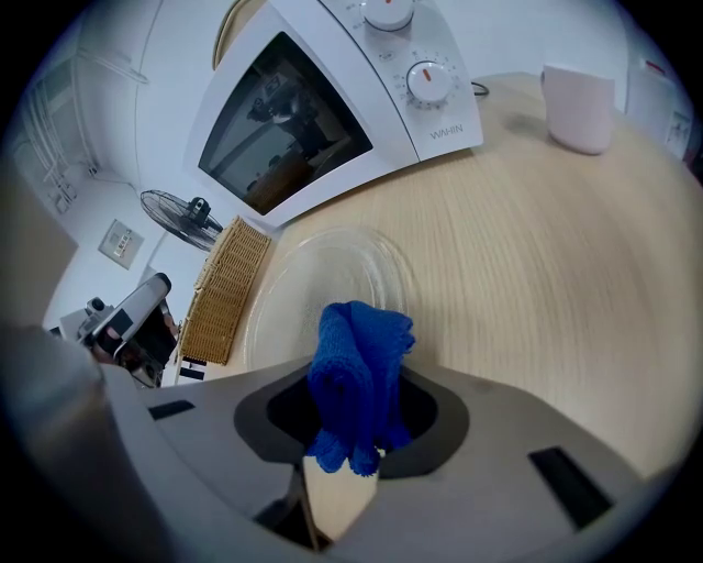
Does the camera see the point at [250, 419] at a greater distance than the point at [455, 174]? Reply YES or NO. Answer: NO.
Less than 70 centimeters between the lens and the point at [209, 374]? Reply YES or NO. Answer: YES.
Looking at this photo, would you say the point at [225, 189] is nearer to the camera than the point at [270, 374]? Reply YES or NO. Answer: NO.
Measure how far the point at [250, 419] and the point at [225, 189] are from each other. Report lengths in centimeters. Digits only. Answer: 37.8
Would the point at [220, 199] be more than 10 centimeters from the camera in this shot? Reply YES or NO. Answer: YES.
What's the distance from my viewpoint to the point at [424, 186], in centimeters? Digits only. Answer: 17.6
